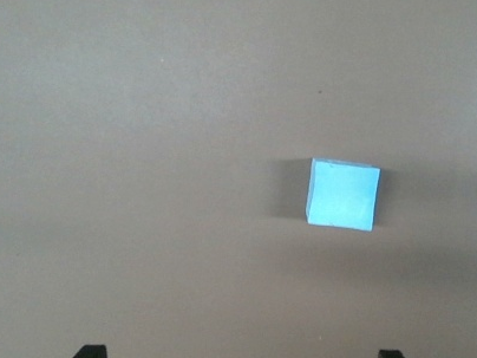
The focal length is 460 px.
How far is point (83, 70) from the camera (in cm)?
47.8
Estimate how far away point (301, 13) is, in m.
0.464
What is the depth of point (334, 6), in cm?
46.2
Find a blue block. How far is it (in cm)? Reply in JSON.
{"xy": [342, 190], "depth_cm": 43.0}
